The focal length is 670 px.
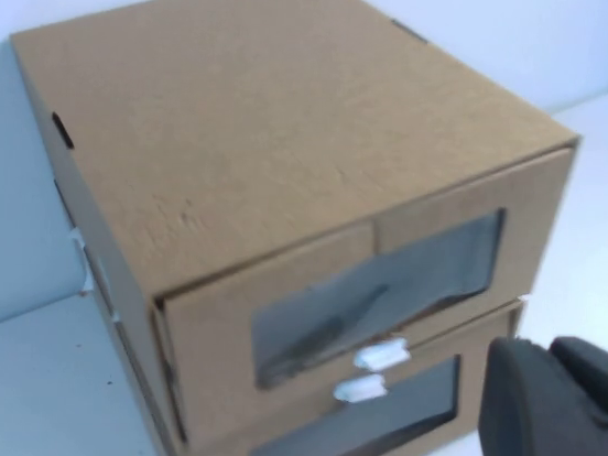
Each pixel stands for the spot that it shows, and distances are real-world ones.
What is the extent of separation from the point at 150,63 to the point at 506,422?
0.43 metres

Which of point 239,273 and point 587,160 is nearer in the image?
point 239,273

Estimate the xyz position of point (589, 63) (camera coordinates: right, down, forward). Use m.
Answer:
(0.352, -0.203, 0.850)

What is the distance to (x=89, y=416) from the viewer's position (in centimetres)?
57.8

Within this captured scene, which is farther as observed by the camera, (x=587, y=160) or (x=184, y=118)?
(x=587, y=160)

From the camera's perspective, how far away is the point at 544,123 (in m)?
0.41

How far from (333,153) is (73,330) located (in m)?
0.39

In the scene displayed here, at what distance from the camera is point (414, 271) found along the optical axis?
0.40m

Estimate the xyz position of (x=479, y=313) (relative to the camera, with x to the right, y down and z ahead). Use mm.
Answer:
(117, 57, 451)

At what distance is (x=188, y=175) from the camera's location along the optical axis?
1.230 ft

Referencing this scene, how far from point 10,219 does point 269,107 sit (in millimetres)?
296

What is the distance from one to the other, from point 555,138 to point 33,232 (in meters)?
0.45

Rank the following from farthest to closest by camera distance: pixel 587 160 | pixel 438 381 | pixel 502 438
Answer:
pixel 587 160
pixel 438 381
pixel 502 438

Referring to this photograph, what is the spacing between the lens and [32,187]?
58.3 cm

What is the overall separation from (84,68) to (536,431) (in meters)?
0.45

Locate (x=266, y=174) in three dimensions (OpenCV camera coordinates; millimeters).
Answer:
(-21, -30, 374)

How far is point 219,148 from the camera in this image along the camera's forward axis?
395mm

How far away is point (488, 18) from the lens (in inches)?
28.43

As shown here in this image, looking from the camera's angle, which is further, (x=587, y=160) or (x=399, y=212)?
(x=587, y=160)

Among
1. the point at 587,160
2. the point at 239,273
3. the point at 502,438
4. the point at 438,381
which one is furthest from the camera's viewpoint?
the point at 587,160

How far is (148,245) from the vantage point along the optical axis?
331 mm

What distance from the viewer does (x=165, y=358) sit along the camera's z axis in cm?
33.5

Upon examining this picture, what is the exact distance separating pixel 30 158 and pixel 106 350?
195mm
